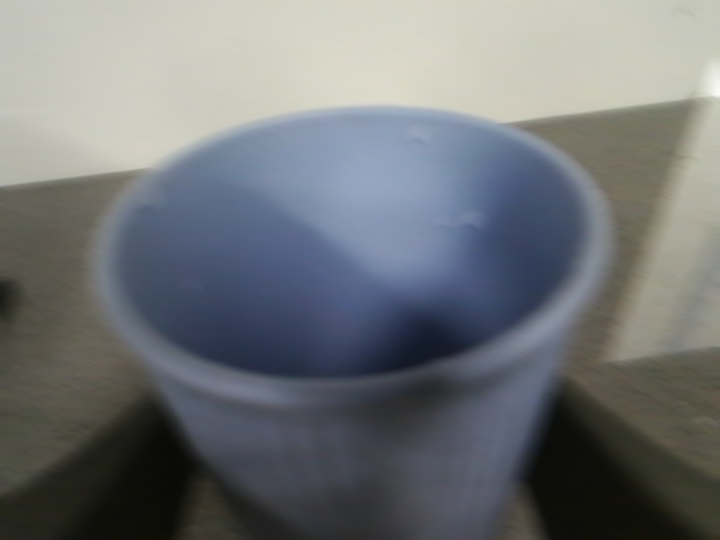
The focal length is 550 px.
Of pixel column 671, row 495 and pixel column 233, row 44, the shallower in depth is pixel column 671, row 495.
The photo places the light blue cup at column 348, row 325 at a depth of 6.1 in.
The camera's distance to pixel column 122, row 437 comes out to 3.4 in.
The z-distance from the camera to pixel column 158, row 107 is 14.9 in.
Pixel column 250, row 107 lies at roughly 15.3 in from the camera.
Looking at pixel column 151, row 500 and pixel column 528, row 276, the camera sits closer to pixel column 151, row 500.
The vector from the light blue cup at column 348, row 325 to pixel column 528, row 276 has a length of 2.4 in.
